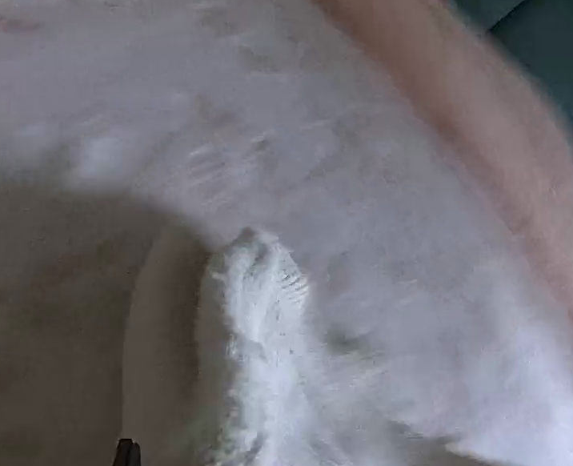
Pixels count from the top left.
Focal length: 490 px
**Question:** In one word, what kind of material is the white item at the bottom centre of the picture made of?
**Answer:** Fabric

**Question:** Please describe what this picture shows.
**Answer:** A fluffy white item rests on a pale, soft-looking surface with a pinkish band along its right side and a dark teal area in the upper right corner.

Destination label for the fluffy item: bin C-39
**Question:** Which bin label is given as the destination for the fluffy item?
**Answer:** Bin C-39

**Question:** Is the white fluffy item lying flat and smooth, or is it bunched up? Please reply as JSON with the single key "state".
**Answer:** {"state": "bunched up"}

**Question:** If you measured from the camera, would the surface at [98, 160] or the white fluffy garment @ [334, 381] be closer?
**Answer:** the surface at [98, 160]

